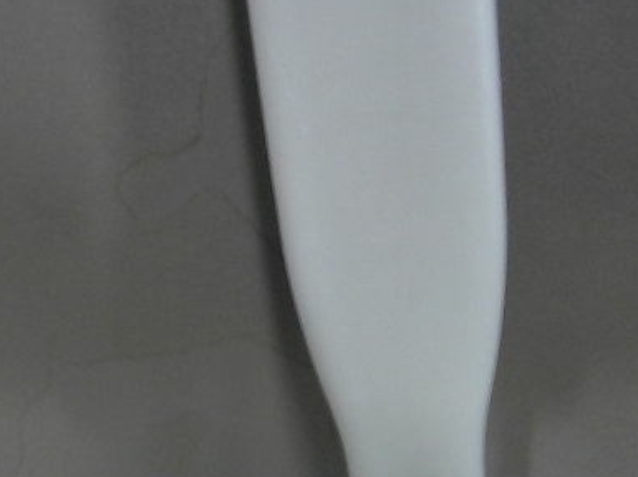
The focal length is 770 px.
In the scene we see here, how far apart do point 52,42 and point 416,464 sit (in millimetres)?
130

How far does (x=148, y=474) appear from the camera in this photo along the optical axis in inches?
7.61

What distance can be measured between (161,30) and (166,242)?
4.9cm

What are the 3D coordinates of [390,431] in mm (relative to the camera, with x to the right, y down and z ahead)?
(17, 45, 178)

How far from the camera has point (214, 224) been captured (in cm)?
18.3

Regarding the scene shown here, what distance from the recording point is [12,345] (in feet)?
0.617

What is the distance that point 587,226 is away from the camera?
7.20 inches

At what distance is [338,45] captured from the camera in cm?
15.6

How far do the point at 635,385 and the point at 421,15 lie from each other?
0.340 feet

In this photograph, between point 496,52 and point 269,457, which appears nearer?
point 496,52

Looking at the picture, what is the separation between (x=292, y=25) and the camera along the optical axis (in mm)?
156

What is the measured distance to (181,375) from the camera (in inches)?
7.44

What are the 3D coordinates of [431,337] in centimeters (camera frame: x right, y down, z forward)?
(2.5, 2.2, 17.2)

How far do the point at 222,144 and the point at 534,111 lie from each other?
0.236ft

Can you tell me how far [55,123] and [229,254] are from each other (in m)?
0.051

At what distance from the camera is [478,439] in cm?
18.5

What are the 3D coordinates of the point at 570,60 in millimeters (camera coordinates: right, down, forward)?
(56, -40, 177)

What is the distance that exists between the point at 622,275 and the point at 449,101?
6.3 cm

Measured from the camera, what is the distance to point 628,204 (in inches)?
7.17
